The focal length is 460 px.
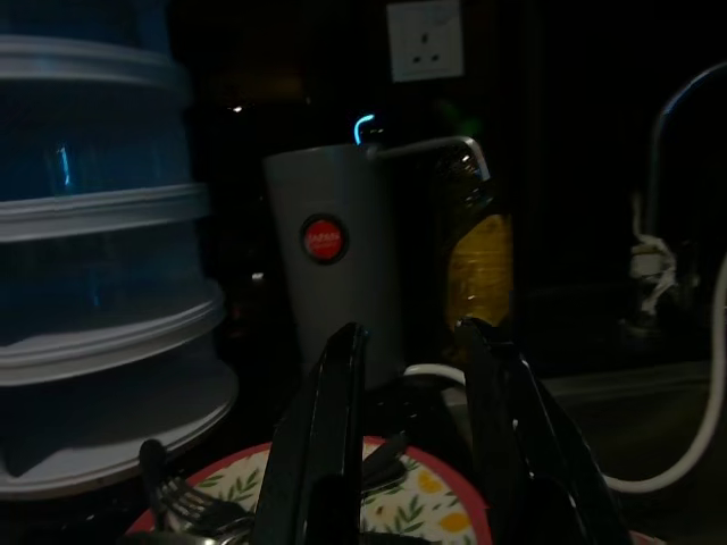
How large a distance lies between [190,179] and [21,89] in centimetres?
17.9

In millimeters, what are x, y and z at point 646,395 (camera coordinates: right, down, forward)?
(298, 132, 491)

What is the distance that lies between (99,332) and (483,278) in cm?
37.8

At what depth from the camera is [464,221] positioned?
0.51m

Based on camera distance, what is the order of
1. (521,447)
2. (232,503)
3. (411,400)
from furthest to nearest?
(411,400), (232,503), (521,447)

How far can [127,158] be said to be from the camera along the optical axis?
460 mm

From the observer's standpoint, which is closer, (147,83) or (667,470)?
(147,83)

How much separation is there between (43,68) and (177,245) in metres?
0.23

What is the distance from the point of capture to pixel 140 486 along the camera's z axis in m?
0.35

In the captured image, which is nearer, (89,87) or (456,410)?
(89,87)

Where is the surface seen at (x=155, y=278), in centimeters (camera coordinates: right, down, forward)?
(-23.3, 0.7, 49.9)

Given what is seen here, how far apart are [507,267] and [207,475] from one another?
36.2 centimetres

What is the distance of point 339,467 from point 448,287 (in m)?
0.47

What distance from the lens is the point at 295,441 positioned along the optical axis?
7.2cm

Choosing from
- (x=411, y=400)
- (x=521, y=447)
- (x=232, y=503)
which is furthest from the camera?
(x=411, y=400)

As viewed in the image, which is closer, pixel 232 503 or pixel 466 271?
pixel 232 503

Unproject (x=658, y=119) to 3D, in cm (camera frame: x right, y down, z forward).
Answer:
(31.7, -16.8, 50.2)

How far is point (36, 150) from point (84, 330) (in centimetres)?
19.0

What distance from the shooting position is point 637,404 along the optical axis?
49.0 cm

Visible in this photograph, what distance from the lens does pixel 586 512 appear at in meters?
0.06

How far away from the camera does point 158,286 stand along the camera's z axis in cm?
49.3

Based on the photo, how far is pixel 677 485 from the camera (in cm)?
48.8

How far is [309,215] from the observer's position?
0.43 meters
